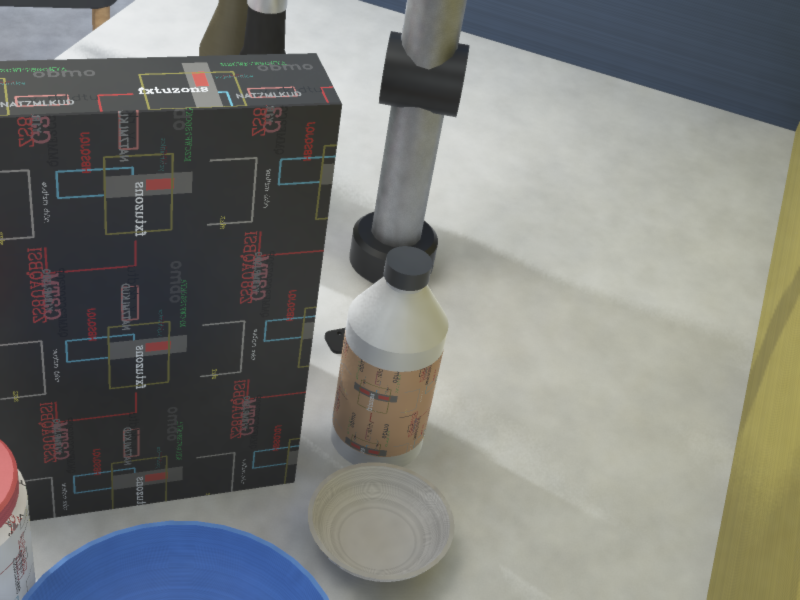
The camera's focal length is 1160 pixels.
Find the depth of the bottle at [389, 364].
A) 75.7 centimeters
B) 42.0 centimeters
-> A
Guess how far the spot at pixel [333, 502] is from the lens.
A) 28.0 centimeters
B) 78.0 centimeters
C) 16.7 centimeters
D) 46.7 centimeters
-> B
What's the straight distance from the bowl at [380, 521] over to the bottle at [389, 364]?
A) 18.1 centimeters
B) 11.1 centimeters
-> B
Where along the depth axis is the spot at pixel [120, 486], counting from the camera?
A) 43.7 centimeters
B) 75.2 centimeters
-> B
camera to the bowl at [380, 521] distance pls
A) 78.4 centimeters
B) 168.1 centimeters
-> A
how about the spot at pixel [390, 225], is it farther than 60 centimeters from the camera
A) Yes
B) No
-> A
